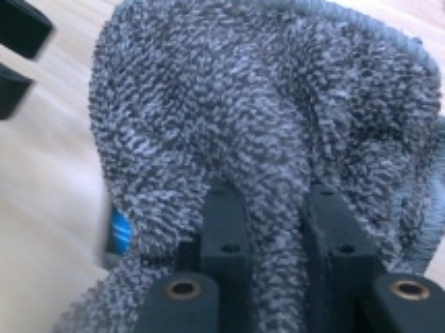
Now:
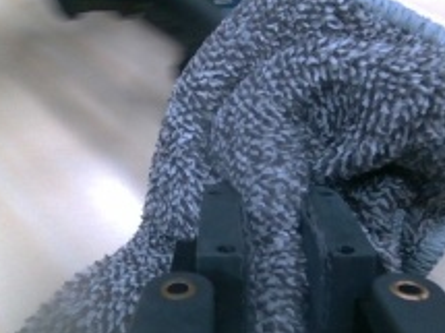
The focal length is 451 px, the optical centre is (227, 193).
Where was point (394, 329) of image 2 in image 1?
on the gripper
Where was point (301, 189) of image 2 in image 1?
moved
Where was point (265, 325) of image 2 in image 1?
moved
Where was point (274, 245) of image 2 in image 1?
moved
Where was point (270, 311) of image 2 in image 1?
moved
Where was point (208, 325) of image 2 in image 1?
on the gripper
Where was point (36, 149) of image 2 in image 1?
out of view
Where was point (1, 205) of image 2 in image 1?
out of view
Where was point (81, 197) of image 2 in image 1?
out of view
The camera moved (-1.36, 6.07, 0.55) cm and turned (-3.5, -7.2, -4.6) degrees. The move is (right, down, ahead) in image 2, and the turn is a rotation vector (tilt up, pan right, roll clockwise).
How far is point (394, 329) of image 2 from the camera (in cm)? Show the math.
In image 1: it moves with the camera, so can't triangulate
Depth by eye ≈ 6.3 cm
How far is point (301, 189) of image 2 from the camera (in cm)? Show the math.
In image 1: it moved, so can't triangulate
Depth by eye ≈ 9.7 cm
